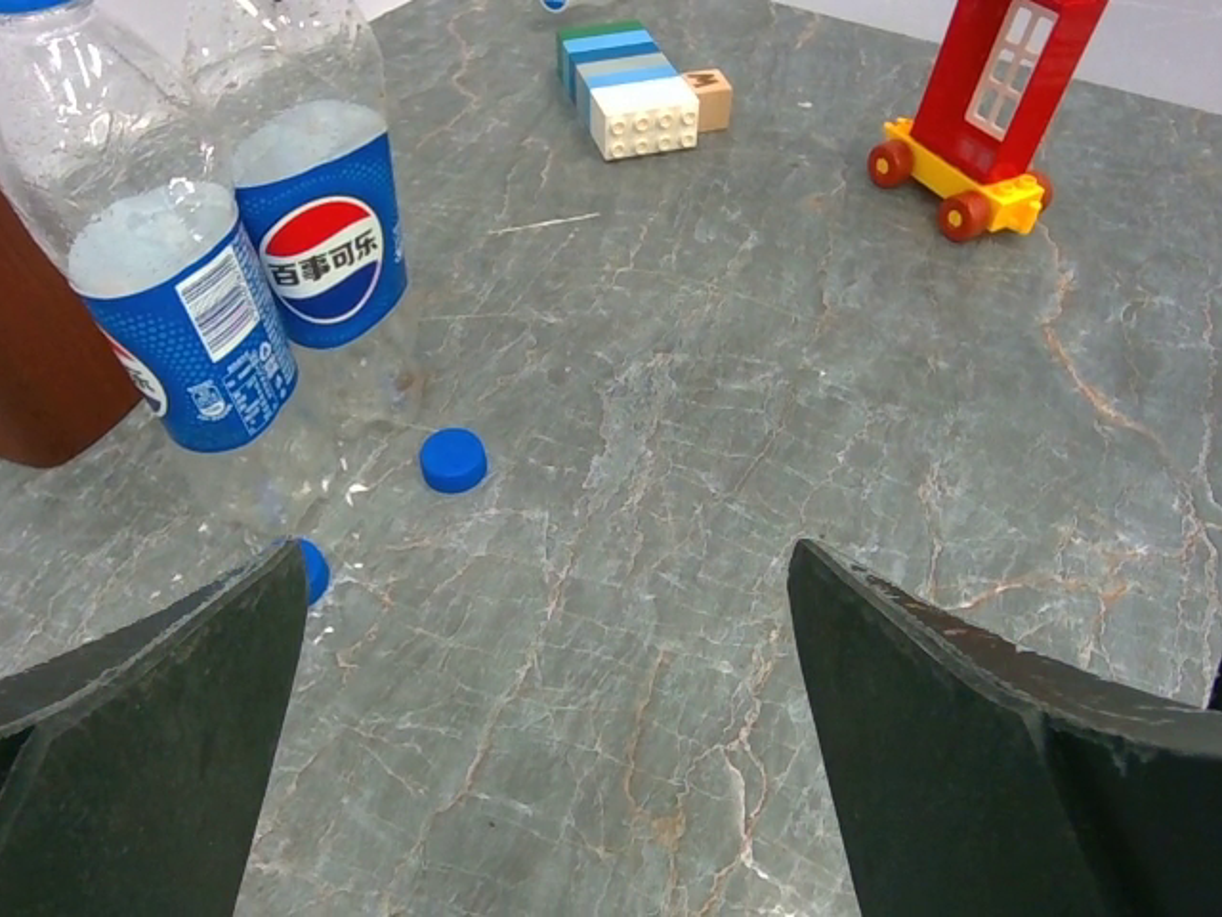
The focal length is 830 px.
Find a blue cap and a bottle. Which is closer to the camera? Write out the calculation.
Blue cap: pixel (453, 459), depth ≈ 37.5 cm
Bottle: pixel (109, 172), depth ≈ 23.0 cm
Compare the depths: 23.0 < 37.5
Closer to the camera: bottle
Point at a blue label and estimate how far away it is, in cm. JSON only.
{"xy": [323, 214], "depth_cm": 30.6}
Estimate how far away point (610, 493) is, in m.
0.374
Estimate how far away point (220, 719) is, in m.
0.110
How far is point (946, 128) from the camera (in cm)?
48.1
